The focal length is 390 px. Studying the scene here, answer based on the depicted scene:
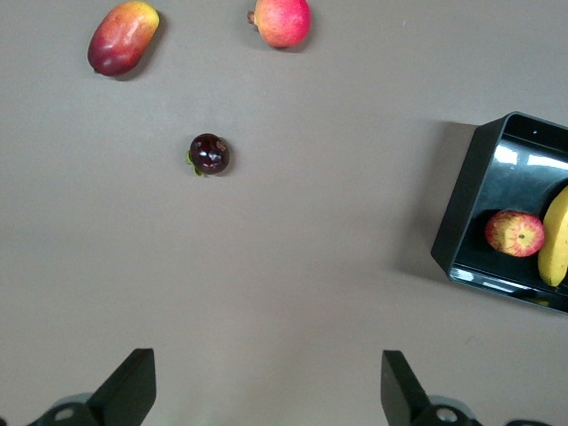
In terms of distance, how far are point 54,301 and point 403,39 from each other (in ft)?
2.348

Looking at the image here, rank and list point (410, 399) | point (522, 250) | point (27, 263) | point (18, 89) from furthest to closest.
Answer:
point (27, 263)
point (18, 89)
point (522, 250)
point (410, 399)

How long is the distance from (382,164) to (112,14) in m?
0.447

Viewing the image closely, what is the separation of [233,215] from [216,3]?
1.058ft

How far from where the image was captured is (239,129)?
2.000 feet

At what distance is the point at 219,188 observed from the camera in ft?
2.049

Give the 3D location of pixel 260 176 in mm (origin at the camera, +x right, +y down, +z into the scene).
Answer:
(-37, -58, 619)

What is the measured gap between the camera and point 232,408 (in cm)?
68.3

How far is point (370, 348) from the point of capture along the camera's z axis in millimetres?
658

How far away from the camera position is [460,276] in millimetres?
628

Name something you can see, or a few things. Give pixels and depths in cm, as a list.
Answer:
- banana (567, 226): 57.6 cm
- apple (513, 232): 55.4 cm
- box (468, 202): 54.5 cm

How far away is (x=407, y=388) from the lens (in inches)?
4.66

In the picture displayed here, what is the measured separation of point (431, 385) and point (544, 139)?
17.61 inches

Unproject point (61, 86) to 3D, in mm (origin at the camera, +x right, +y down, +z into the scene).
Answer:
(-348, -197, 609)

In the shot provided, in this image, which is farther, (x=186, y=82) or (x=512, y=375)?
(x=512, y=375)

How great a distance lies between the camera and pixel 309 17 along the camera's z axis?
21.17 inches

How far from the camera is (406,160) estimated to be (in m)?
0.609

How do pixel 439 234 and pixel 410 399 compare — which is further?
pixel 439 234
